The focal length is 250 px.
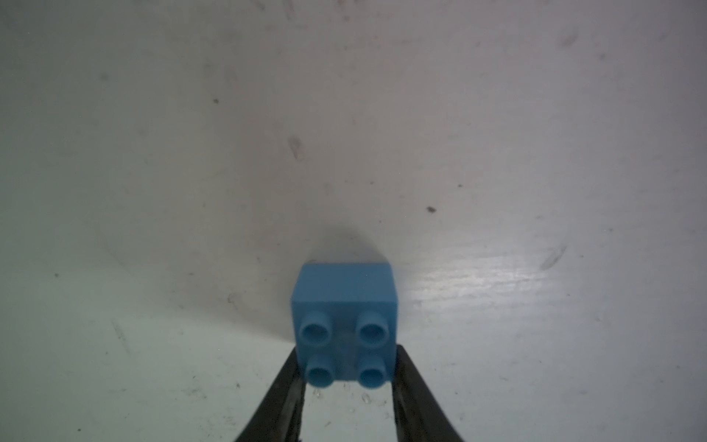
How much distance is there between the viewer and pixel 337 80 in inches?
2.67

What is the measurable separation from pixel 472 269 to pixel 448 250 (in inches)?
0.46

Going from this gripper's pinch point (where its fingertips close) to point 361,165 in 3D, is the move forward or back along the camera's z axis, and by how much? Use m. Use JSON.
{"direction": "back", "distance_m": 0.020}

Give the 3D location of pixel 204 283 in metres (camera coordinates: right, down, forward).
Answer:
(-0.055, 0.024, 0.094)

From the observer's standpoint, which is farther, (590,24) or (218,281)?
(218,281)

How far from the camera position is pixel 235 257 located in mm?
90

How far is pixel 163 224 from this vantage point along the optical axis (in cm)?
8.6

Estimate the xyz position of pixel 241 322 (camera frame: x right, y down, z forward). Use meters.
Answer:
(-0.044, 0.040, 0.100)

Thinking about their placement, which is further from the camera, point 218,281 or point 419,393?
point 218,281

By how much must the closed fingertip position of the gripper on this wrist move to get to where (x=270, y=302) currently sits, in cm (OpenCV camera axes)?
(-3.1, -2.0, 0.1)

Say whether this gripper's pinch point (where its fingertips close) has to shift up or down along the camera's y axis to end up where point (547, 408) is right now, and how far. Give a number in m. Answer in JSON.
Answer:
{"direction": "down", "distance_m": 0.029}

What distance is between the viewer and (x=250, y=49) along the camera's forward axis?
0.066 m

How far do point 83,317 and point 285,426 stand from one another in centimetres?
10.1

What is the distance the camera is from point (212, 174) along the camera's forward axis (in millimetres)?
79

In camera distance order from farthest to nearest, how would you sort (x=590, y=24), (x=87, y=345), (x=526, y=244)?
(x=87, y=345)
(x=526, y=244)
(x=590, y=24)

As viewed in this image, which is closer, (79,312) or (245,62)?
(245,62)

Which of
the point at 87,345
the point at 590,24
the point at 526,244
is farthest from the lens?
the point at 87,345

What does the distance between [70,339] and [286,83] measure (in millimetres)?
139

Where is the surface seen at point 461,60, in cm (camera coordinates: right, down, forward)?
(2.9, -3.8, 6.5)

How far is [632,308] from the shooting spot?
0.292ft

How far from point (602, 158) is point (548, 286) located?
1.65 inches

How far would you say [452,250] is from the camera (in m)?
0.085

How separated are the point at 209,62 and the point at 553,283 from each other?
12.7 cm

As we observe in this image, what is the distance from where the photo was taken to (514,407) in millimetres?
110

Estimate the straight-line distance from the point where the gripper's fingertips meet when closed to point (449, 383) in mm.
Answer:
47

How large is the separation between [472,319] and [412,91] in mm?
79

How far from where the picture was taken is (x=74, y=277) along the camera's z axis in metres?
0.096
